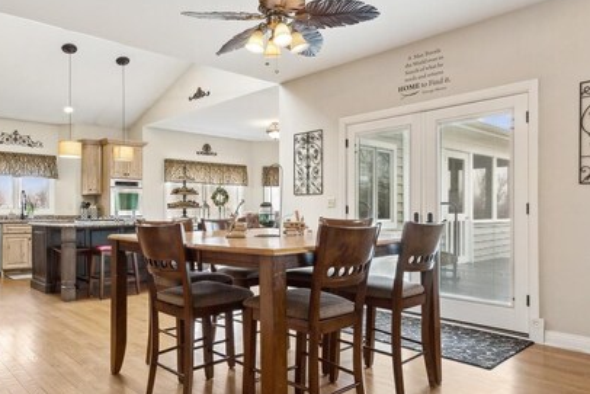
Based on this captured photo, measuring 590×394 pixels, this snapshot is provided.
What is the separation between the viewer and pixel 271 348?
1792 millimetres

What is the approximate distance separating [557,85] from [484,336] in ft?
6.41

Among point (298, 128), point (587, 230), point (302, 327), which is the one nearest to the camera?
point (302, 327)

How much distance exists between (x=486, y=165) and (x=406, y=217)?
83 centimetres

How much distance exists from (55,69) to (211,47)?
3686 mm

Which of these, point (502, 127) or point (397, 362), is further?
point (502, 127)

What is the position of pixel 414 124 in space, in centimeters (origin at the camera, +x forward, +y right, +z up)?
(453, 107, 65)

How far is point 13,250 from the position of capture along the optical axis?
22.8 feet

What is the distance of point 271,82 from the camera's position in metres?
5.90

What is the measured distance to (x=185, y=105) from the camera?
7.77 metres

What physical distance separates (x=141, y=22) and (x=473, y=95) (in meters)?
2.81

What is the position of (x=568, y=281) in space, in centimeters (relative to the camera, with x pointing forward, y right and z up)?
(365, 197, -63)

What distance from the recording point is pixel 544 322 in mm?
3724

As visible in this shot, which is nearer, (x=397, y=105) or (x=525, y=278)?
(x=525, y=278)

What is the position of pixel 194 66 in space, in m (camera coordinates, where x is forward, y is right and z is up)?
(7.61, -1.67, 2.11)

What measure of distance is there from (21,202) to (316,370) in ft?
25.2

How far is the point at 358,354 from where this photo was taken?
6.85 ft

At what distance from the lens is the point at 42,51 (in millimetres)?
6435

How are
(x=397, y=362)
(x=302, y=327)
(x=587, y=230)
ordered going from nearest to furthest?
(x=302, y=327)
(x=397, y=362)
(x=587, y=230)

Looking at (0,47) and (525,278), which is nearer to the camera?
(525,278)

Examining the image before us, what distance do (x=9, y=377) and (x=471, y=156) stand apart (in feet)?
12.7

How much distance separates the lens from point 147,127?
28.8ft

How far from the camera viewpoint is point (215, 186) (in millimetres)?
10069
